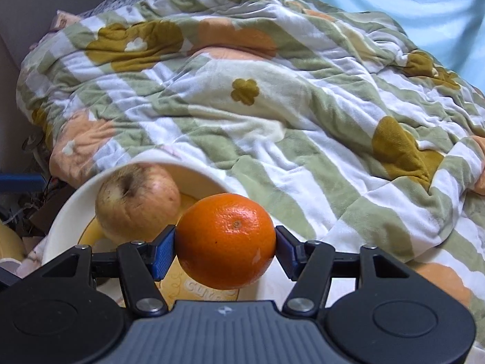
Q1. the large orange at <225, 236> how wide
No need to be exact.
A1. 5cm.

